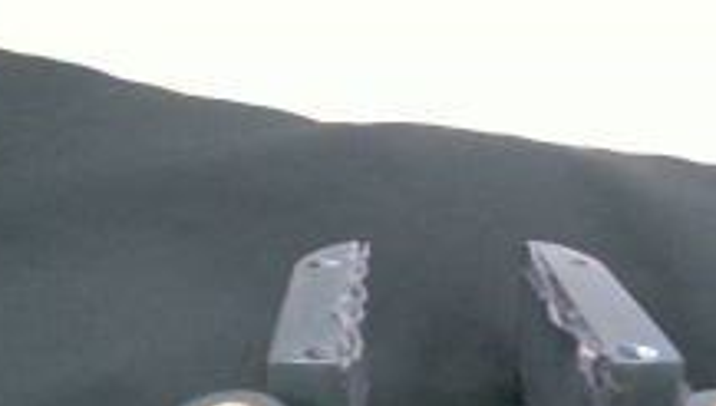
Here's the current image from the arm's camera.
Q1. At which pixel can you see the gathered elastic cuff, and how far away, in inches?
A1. I can't tell, because I don't see any gathered elastic cuff.

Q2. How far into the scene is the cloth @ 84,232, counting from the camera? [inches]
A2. 7.9 inches

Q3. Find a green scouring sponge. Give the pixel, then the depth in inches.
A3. I don't see the green scouring sponge anywhere in the frame.

